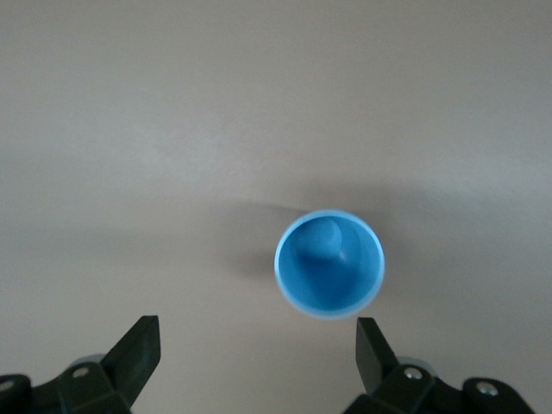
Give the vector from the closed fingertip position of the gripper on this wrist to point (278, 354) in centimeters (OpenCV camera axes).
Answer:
(1.0, 9.7, 20.6)

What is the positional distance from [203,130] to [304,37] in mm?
138

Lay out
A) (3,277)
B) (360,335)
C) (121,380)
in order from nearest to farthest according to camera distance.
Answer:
1. (121,380)
2. (360,335)
3. (3,277)

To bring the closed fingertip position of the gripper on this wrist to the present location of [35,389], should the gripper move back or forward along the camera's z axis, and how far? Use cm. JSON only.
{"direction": "back", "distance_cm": 6.1}

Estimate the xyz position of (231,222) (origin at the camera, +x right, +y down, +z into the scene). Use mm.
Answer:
(-50, 12, 355)

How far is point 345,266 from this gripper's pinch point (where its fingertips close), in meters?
0.18

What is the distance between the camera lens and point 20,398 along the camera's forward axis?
96 millimetres

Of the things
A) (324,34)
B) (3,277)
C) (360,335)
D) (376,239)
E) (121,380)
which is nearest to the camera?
(121,380)

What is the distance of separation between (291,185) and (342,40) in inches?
6.08

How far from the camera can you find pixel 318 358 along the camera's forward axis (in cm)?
37.0

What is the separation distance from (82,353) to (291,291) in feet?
0.90

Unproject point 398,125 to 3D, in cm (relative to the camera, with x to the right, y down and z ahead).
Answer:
(12.2, -8.7, 34.2)

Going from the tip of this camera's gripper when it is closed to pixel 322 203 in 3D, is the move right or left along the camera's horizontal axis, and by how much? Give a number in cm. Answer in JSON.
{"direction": "right", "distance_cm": 5.6}

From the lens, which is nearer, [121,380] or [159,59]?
[121,380]

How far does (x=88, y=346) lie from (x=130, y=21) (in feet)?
1.15

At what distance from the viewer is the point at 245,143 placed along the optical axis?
0.35m

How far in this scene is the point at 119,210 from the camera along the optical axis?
1.166ft

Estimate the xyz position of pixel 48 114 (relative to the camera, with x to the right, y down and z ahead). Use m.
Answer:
(-0.240, -0.101, 0.346)

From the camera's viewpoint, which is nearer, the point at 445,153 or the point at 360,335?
the point at 360,335

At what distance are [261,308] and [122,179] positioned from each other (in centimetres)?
20.3

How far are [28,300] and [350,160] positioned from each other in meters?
0.38

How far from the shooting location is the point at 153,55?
1.109 feet

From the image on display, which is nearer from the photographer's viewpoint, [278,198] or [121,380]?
[121,380]

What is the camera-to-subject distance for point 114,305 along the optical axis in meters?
0.37

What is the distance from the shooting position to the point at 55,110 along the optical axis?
0.34 metres

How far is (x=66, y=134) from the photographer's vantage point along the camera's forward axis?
1.141ft

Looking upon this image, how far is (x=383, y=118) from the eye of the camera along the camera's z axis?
34.1 centimetres
